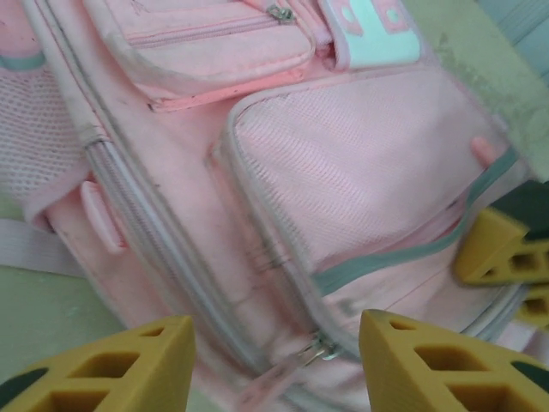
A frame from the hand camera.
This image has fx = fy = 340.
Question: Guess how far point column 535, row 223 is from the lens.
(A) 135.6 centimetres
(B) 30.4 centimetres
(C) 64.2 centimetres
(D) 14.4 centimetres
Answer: (D) 14.4 centimetres

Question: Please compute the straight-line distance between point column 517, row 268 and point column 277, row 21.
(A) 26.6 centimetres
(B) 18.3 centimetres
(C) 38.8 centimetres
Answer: (B) 18.3 centimetres

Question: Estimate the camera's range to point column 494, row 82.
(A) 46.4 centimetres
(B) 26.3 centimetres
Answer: (A) 46.4 centimetres

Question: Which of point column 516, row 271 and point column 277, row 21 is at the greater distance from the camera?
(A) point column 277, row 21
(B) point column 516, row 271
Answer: (A) point column 277, row 21

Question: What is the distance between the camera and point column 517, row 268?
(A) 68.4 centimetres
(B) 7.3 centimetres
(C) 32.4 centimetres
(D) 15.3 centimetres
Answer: (D) 15.3 centimetres

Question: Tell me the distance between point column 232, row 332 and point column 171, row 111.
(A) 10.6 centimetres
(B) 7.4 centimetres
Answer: (A) 10.6 centimetres

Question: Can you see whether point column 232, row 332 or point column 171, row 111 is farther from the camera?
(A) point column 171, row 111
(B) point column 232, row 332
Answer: (A) point column 171, row 111

